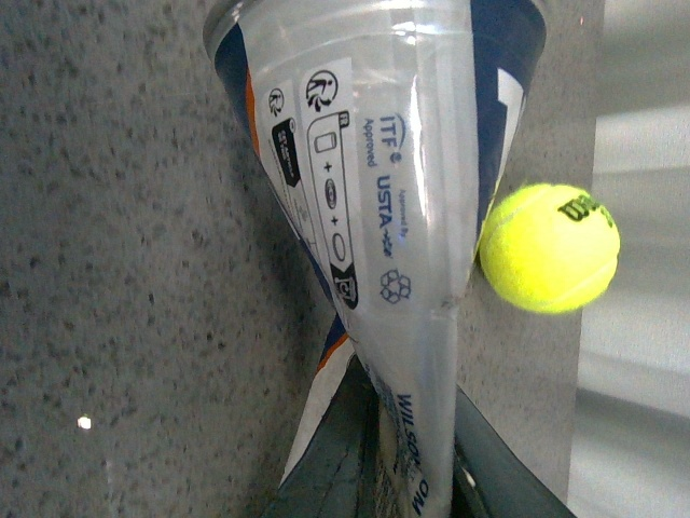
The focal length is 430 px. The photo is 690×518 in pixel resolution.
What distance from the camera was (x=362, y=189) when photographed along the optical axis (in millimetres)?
63

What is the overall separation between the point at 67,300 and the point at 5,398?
26 millimetres

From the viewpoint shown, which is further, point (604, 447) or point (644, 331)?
point (604, 447)

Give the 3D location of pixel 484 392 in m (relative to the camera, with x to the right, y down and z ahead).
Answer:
(0.086, 0.079, 0.264)

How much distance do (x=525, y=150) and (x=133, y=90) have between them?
0.230 meters

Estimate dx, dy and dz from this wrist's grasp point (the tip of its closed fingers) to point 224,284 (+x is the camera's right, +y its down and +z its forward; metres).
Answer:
(-0.046, -0.016, 0.036)

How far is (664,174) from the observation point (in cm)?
32.2

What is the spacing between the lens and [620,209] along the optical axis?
0.359 metres

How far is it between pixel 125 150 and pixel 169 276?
0.036 m

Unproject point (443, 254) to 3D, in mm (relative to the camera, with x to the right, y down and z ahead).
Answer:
(14, -1, 63)

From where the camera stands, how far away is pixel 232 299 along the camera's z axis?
0.139m

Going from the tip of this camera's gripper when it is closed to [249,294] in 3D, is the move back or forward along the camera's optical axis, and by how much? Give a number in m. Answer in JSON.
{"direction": "forward", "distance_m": 0.043}

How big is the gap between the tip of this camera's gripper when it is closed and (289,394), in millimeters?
69

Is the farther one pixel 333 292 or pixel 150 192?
pixel 150 192

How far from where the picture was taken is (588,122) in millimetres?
339

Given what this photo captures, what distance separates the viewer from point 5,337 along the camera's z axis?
3.90 inches

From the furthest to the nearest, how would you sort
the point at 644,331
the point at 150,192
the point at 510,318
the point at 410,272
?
the point at 644,331 → the point at 510,318 → the point at 150,192 → the point at 410,272

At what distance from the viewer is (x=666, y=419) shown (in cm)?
35.4

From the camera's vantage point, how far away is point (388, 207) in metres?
0.062

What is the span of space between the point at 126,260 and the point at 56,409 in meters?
0.041

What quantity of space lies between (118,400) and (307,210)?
3.42 inches

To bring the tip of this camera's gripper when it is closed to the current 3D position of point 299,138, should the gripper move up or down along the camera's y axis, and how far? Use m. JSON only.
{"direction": "up", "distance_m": 0.043}

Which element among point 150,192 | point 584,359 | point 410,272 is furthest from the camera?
point 584,359

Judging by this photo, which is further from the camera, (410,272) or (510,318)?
(510,318)

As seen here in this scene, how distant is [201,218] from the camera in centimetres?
12.9

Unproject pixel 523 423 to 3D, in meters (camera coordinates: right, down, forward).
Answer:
(0.129, 0.115, 0.308)

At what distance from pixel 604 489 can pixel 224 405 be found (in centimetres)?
39.3
